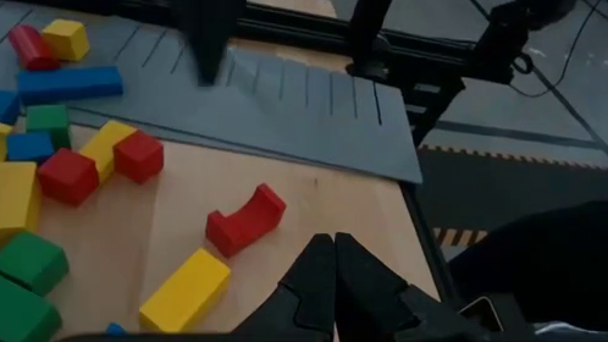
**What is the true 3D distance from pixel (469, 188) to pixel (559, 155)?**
approx. 0.66 m

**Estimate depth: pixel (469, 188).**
approx. 1.56 m

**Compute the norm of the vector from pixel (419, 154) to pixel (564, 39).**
approx. 2.15 m

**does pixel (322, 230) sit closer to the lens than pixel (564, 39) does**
yes

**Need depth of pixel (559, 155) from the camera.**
approx. 1.88 m

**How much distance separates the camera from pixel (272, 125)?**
approx. 0.44 m

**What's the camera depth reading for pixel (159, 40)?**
approx. 0.49 m

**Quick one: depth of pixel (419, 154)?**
approx. 1.63 m

